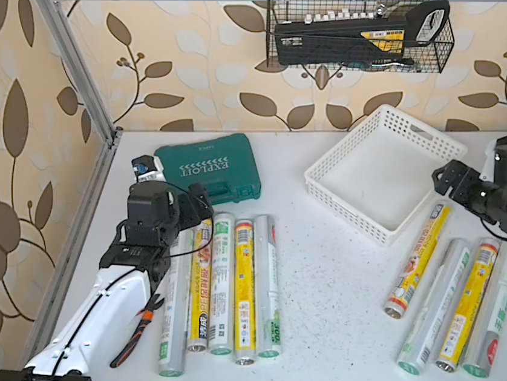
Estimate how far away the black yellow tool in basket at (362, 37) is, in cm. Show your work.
Actual size ≈ 10.5 cm
Edges: (359, 9), (366, 65)
Size in the image = √((366 - 359)² + (65 - 9)²) = 56 px
Focal length ≈ 450 px
Depth = focal length · actual size / size in the image = 450 · 10.5 / 56 = 84.4 cm
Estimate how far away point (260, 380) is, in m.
0.84
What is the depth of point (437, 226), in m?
1.00
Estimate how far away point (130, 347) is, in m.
0.85
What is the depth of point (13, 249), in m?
0.87
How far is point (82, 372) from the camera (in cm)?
43.9
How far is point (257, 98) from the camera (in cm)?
118.1
